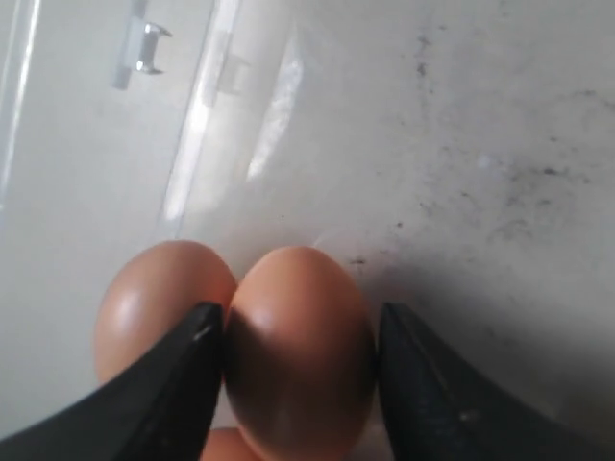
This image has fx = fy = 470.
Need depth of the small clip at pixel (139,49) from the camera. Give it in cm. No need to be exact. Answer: It's about 18 cm away.
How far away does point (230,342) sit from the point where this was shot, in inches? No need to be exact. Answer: Maybe 4 in.
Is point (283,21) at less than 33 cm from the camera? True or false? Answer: True
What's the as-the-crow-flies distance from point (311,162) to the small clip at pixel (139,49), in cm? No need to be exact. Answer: Around 9 cm.
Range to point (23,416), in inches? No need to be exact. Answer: Roughly 9 in from the viewpoint.
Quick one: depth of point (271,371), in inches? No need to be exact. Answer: Around 4 in.
